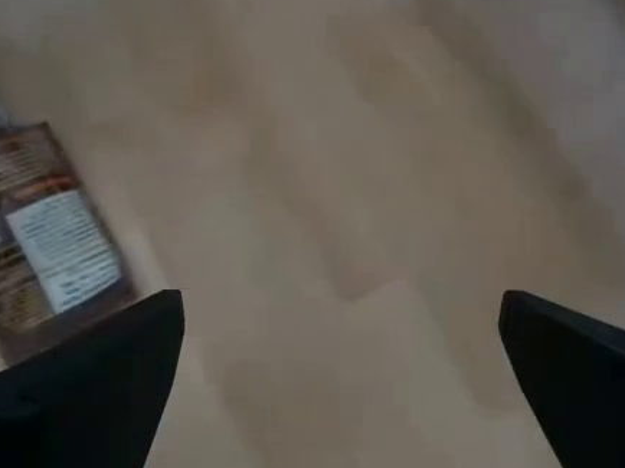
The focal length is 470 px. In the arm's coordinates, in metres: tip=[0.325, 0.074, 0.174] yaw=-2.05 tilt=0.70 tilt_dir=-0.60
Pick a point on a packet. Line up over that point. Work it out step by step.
Packet: at (42, 257)
Going straight down, the gripper lands at: (285, 357)
Error right in the image ≈ -0.140 m
Error up in the image ≈ 0.052 m
Image right, in the arm's axes = (cos(yaw), sin(yaw)) = (cos(-2.05), sin(-2.05)) = (-0.461, -0.887)
Image up, in the arm's axes = (-sin(yaw), cos(yaw)) = (0.887, -0.461)
Move = error right × image right + error up × image up = -0.140 × (-0.461, -0.887) + 0.052 × (0.887, -0.461) = (0.111, 0.100) m
Goal = tip + move = (0.325, 0.074) + (0.111, 0.100) = (0.436, 0.174) m
Length of the move = √(0.111² + 0.100²) = 0.149 m
Lined up before moving (within 0.02 m)? 0.149 ≥ 0.02, so no
